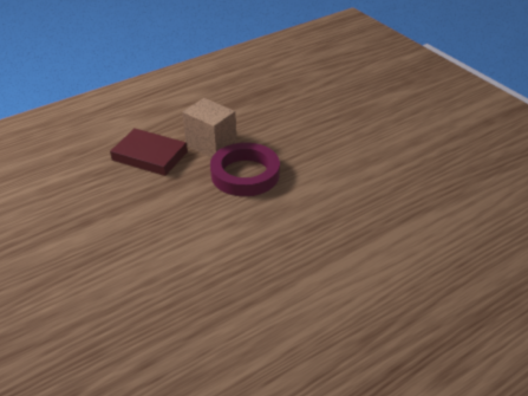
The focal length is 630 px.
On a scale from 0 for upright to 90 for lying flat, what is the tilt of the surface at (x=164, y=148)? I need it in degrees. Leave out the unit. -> 90
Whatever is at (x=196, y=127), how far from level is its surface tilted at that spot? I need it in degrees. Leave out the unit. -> 90
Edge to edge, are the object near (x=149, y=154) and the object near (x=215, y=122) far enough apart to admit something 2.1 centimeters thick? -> No.
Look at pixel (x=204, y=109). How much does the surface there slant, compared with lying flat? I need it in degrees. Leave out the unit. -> 0
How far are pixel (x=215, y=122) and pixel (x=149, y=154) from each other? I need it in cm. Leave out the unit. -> 12.1
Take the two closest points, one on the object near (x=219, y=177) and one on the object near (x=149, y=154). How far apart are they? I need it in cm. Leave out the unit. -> 5.9
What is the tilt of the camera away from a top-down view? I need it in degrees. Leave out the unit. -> 50
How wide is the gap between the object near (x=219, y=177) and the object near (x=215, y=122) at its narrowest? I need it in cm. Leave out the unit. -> 0.6
